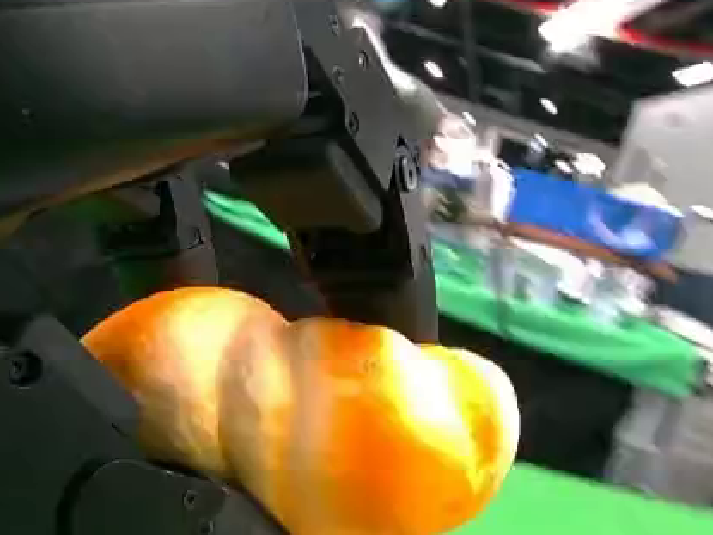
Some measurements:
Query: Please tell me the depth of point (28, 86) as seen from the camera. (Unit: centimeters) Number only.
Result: 6.1
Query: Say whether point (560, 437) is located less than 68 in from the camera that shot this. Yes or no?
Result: yes
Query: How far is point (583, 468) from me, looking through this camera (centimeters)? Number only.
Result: 87.2
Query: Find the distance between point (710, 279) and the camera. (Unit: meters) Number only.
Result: 1.461
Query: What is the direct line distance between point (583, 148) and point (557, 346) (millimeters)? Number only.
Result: 4348
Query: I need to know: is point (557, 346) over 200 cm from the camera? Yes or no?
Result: no
